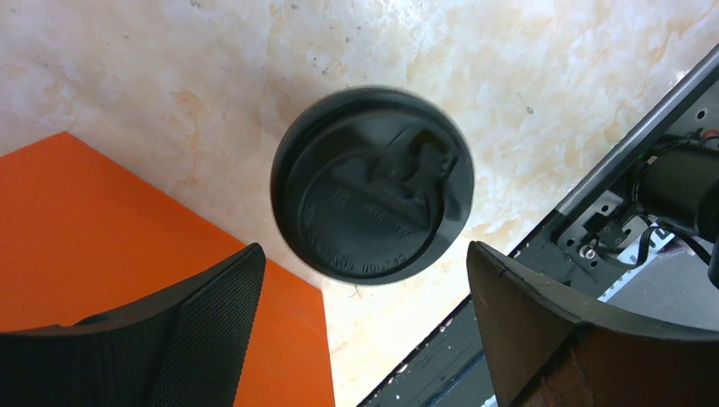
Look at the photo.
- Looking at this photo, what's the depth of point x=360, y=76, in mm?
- Estimated at 244 millimeters.
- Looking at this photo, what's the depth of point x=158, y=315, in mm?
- Estimated at 76 millimeters.
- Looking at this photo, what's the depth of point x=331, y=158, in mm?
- Estimated at 133 millimeters.
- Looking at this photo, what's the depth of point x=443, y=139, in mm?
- Estimated at 137 millimeters.
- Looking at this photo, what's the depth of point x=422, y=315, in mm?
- Estimated at 341 millimeters.
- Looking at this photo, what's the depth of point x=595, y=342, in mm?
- Estimated at 66 millimeters.
